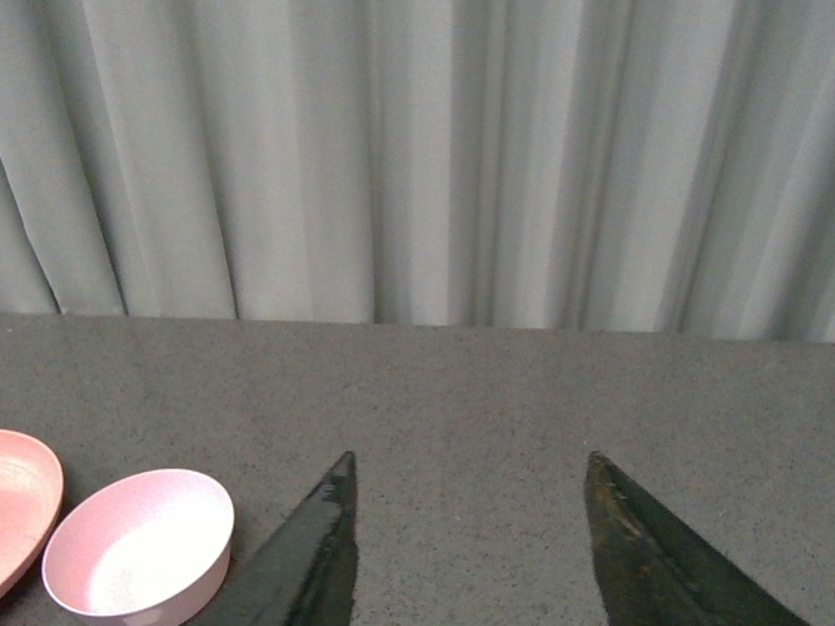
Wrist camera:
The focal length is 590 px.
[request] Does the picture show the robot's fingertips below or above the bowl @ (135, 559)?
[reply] above
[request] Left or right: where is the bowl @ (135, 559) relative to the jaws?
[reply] left
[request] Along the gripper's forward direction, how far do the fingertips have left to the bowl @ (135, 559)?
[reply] 214 millimeters
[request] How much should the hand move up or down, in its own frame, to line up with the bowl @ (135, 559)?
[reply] 291 millimeters down
